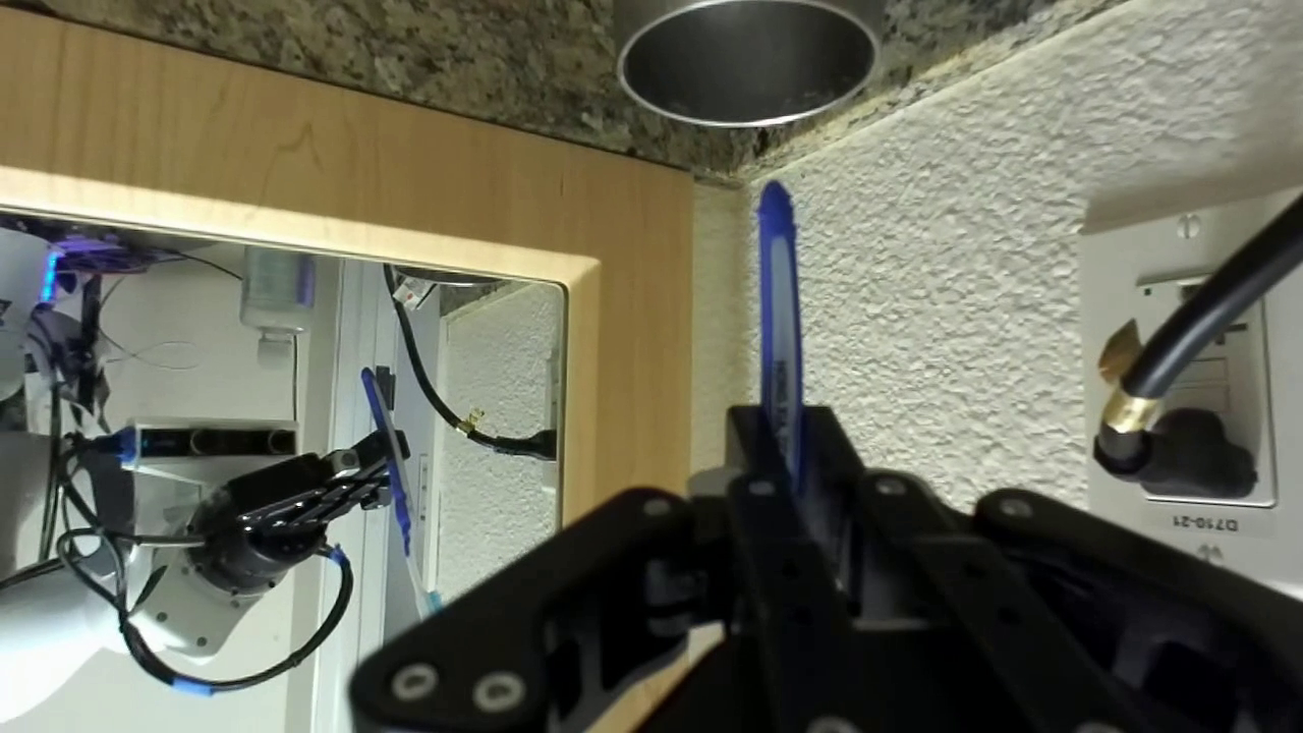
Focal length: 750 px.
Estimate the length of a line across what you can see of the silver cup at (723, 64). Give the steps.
Physical span ≈ 8.4 cm
Edges: (617, 64), (879, 64)
Span in pixels = 879 - 617 = 262 px
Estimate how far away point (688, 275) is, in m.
0.377
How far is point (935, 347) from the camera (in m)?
0.308
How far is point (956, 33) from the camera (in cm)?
30.3
